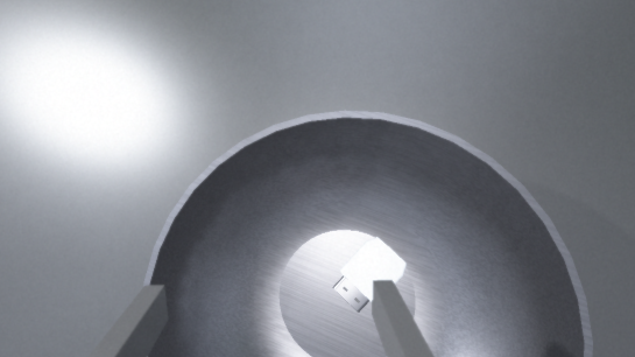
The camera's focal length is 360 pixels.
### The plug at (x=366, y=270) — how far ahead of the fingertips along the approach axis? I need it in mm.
Something like 73 millimetres.

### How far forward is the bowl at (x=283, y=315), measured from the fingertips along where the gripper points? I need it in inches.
About 3.0 inches along the axis.

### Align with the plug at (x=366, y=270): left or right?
The answer is right.

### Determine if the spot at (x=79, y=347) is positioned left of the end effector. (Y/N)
Y

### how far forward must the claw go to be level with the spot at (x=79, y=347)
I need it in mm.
Looks like 90 millimetres.

